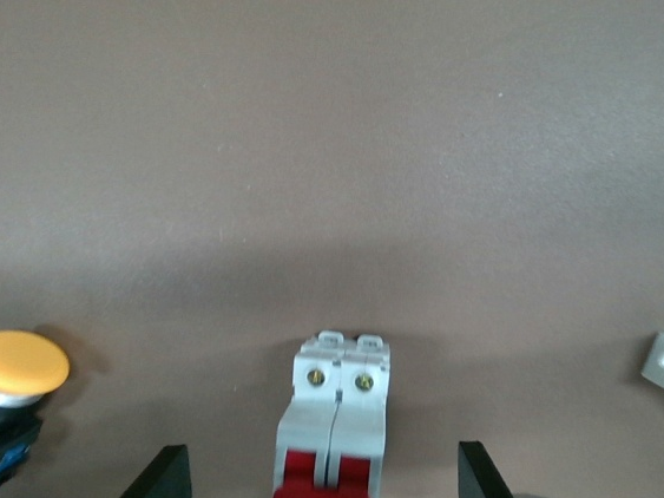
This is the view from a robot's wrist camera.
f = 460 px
If the gripper moved left, as seen from its wrist camera, would that carry it toward the yellow-capped button @ (12, 378)?

yes

Suppose the picture is mirrored top-to-bottom. Is the yellow-capped button @ (12, 378) then to the left or right of the rigid circuit breaker?

left

